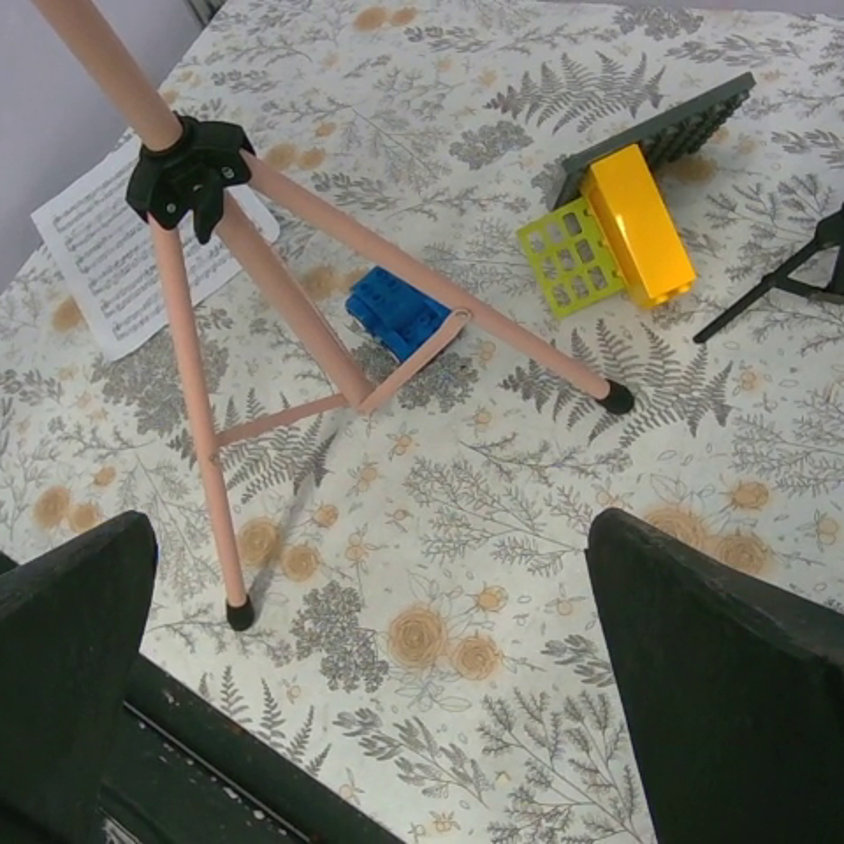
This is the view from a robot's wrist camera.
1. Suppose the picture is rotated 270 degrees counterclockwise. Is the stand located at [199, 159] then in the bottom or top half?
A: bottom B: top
B
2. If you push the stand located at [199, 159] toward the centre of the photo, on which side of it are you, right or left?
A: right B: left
B
